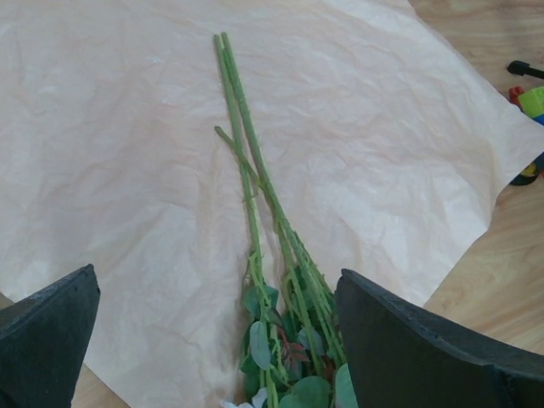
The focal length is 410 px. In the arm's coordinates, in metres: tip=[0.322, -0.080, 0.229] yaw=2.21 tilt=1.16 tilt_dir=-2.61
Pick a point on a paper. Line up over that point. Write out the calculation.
Paper: at (26, 106)
Spot straight below the gripper: (155, 308)
Gap right in the image ≈ -0.120 m
Gap up in the image ≈ 0.165 m
Image right, in the arm's axes = (cos(yaw), sin(yaw)) = (cos(2.21), sin(2.21)) = (-0.597, 0.803)
Image up, in the arm's axes = (-sin(yaw), cos(yaw)) = (-0.803, -0.597)
Move = gap right · image right + gap up · image up = -0.120 · (-0.597, 0.803) + 0.165 · (-0.803, -0.597) = (-0.061, -0.195) m
New position = tip + move = (0.322, -0.080) + (-0.061, -0.195) = (0.261, -0.275) m
Distance to move = √((-0.061)² + (-0.195)²) = 0.204 m
Lined up to begin with (within 0.02 m)? 0.204 ≥ 0.02, so no
